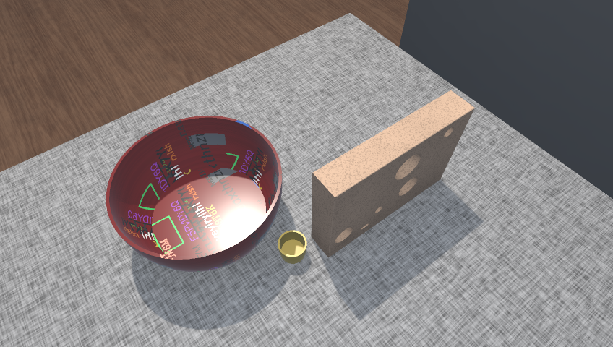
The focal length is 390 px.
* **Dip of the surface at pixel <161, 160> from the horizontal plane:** 74°
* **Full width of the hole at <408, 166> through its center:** 3.3 centimeters
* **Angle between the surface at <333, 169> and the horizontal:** 0°
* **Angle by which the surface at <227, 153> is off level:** 66°
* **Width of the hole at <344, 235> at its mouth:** 2.3 centimeters
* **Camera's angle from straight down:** 36°
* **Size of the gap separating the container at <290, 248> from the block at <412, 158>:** 1.2 centimeters
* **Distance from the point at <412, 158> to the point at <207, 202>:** 23.4 centimeters
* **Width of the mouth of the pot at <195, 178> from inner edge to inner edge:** 16.5 centimeters
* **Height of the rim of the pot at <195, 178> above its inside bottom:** 6.9 centimeters
